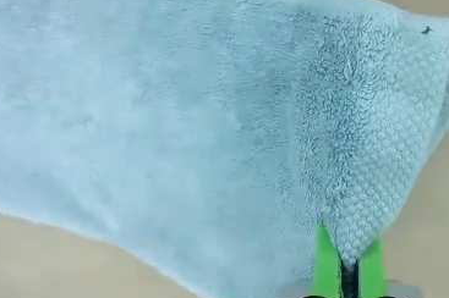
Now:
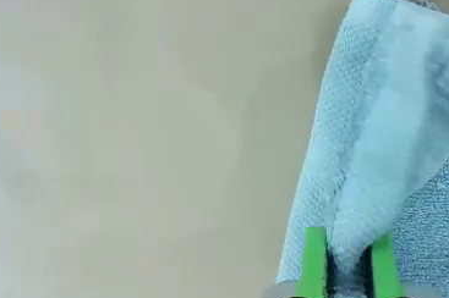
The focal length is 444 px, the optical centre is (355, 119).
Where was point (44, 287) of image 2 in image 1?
out of view
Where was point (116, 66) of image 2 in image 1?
out of view
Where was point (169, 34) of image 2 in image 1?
out of view
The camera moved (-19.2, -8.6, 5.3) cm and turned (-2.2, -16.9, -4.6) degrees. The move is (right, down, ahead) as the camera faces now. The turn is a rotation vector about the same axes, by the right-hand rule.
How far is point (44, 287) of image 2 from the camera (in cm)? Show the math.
Match in image 1: out of view, so can't triangulate
Depth ≈ 27.1 cm
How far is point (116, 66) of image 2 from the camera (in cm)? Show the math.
Match in image 1: out of view, so can't triangulate
Depth ≈ 20.0 cm
